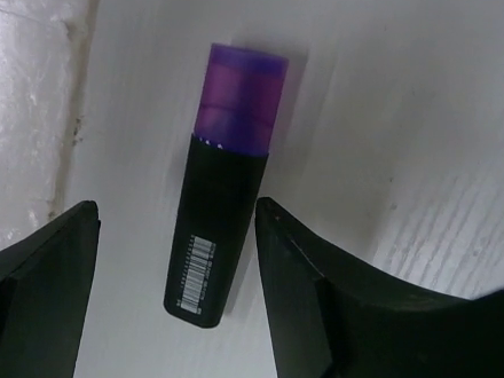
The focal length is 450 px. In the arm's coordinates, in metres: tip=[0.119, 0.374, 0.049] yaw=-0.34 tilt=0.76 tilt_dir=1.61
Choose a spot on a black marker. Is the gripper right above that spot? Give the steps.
Black marker: pixel (244, 79)
Going straight down, the gripper lands at: (187, 201)
Error right in the image ≈ 0.020 m
Error up in the image ≈ 0.042 m
Image right, in the arm's axes = (cos(yaw), sin(yaw)) = (cos(-0.34), sin(-0.34)) = (0.943, -0.333)
Image up, in the arm's axes = (-sin(yaw), cos(yaw)) = (0.333, 0.943)
Move = error right * image right + error up * image up = 0.020 * (0.943, -0.333) + 0.042 * (0.333, 0.943) = (0.033, 0.033) m
New position = tip + move = (0.119, 0.374) + (0.033, 0.033) = (0.152, 0.407) m
Distance to move = sqrt(0.033^2 + 0.033^2) = 0.047 m
Lined up (within 0.02 m)? 0.047 >= 0.02, so no
